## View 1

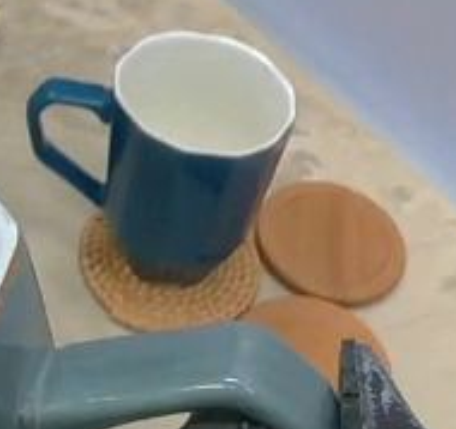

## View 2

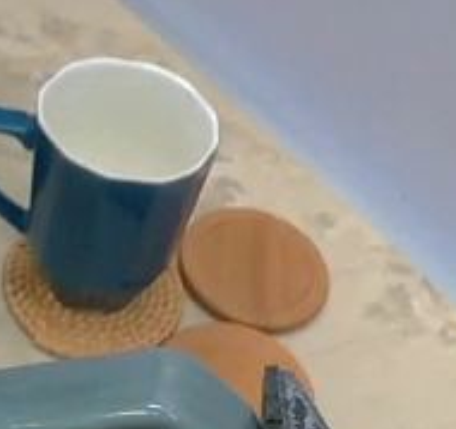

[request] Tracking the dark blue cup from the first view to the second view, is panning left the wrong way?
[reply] No
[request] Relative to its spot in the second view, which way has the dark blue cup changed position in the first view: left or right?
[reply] Right
